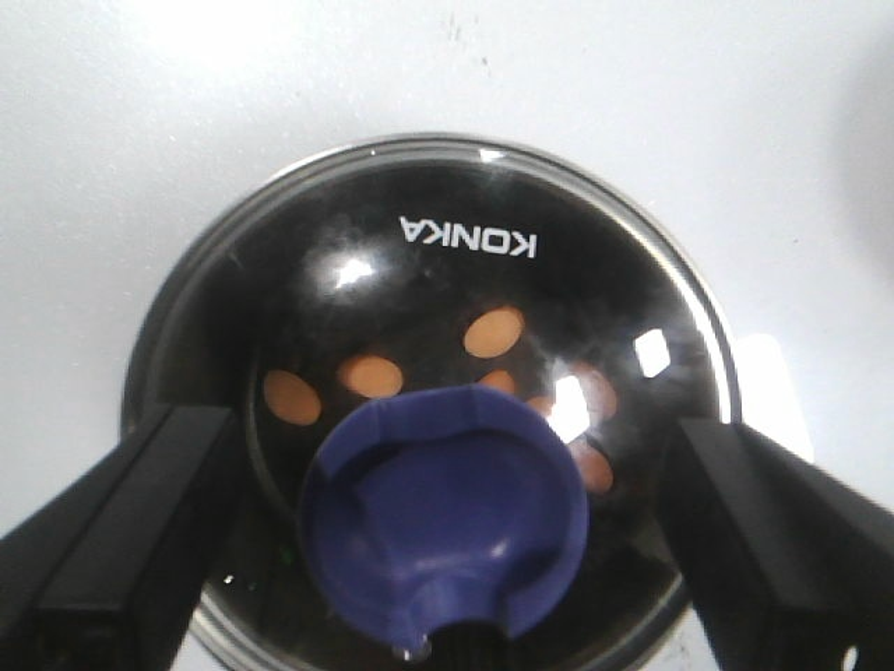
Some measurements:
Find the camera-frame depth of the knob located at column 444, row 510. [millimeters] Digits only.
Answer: 147
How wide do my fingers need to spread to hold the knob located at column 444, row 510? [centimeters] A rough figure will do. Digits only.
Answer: 6
